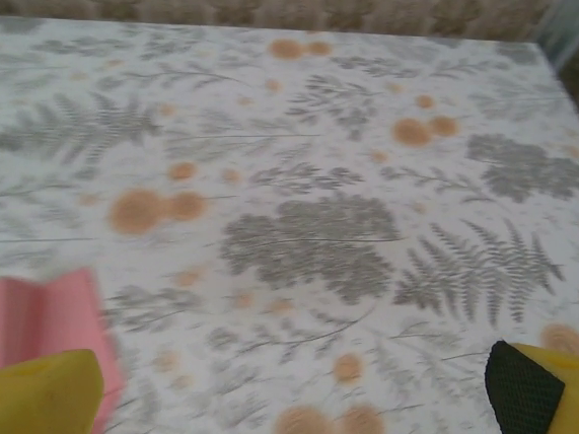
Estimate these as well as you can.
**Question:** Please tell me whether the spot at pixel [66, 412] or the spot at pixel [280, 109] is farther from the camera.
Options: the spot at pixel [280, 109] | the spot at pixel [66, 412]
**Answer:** the spot at pixel [280, 109]

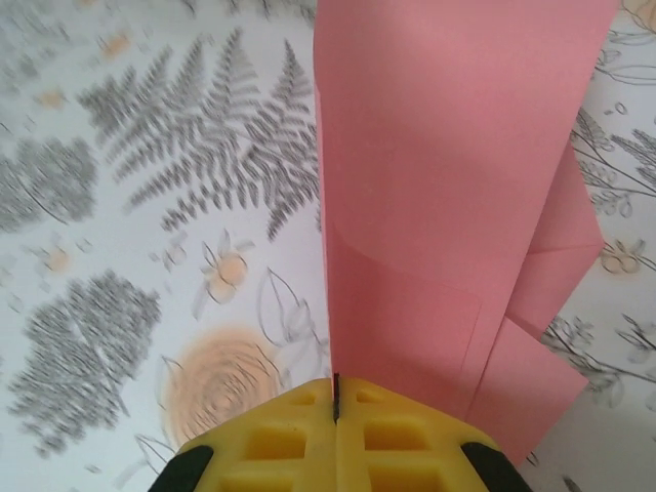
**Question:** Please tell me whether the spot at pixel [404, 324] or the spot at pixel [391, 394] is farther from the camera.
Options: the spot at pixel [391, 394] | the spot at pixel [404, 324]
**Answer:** the spot at pixel [404, 324]

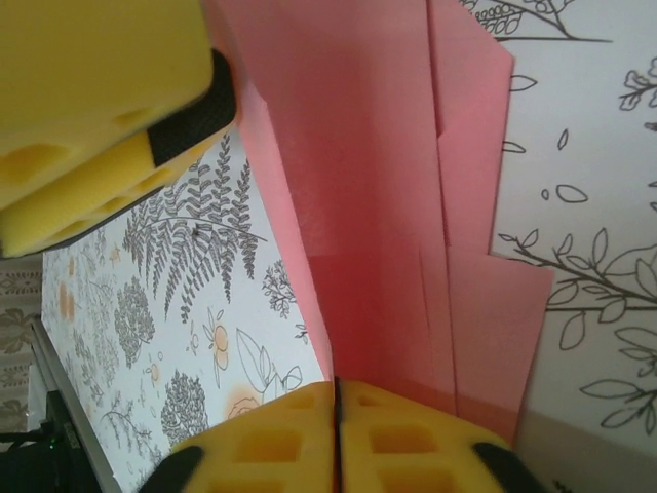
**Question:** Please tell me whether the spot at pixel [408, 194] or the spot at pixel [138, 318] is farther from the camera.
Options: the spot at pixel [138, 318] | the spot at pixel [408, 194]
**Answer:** the spot at pixel [138, 318]

